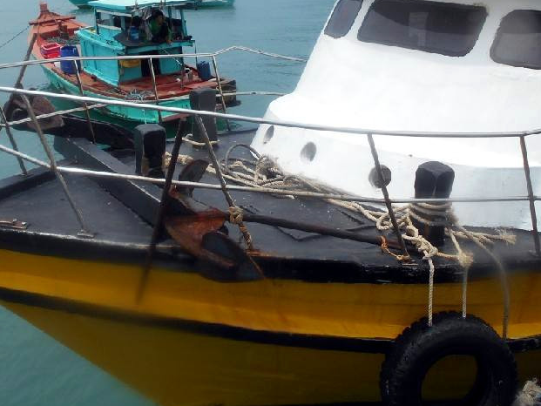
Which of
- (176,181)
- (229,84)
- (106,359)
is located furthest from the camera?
(229,84)

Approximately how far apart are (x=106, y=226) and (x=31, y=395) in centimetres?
308

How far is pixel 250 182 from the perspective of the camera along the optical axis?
4.65 meters

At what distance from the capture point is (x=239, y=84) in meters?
20.6

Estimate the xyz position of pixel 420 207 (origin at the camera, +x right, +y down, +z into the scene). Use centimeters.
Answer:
(88, 2, 384)

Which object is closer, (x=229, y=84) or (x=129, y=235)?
(x=129, y=235)

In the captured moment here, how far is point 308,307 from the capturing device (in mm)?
3792

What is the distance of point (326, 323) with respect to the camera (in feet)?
12.5

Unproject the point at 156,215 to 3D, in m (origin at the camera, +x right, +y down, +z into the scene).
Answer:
(-0.65, 0.07, 3.65)

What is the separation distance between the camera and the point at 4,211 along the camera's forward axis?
404 centimetres

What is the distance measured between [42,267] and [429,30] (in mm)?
3175

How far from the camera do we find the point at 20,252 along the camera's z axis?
3.70m

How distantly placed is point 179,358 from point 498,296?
1.98 metres

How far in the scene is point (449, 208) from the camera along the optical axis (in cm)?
379

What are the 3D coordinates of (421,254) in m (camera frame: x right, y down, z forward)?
(0.87, 0.29, 3.78)

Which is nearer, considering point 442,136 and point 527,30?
point 442,136

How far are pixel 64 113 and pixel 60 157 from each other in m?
7.95

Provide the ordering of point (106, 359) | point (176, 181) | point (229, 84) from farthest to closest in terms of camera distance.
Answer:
point (229, 84) > point (106, 359) > point (176, 181)

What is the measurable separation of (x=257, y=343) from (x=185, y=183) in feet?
3.55

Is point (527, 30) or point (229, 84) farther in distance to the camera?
point (229, 84)

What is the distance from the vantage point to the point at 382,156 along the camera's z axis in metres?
4.41

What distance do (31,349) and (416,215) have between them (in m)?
4.71

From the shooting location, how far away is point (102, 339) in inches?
156
